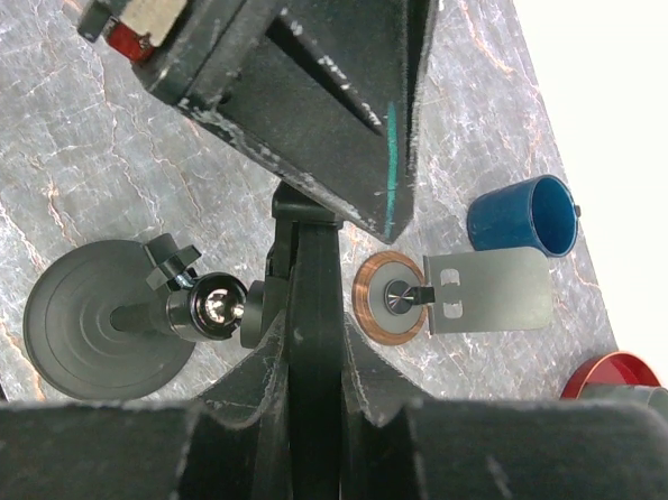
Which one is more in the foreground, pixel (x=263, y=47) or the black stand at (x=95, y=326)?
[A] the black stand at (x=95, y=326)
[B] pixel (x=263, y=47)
[B]

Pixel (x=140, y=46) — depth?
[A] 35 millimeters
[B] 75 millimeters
[B]

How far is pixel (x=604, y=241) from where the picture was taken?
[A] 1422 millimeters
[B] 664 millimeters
[B]

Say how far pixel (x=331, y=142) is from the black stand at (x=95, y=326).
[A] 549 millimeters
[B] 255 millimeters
[B]

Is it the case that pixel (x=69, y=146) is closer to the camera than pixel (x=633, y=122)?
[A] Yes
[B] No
[A]

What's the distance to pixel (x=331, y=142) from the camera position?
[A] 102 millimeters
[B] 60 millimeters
[A]

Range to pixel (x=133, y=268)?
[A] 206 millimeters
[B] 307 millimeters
[B]

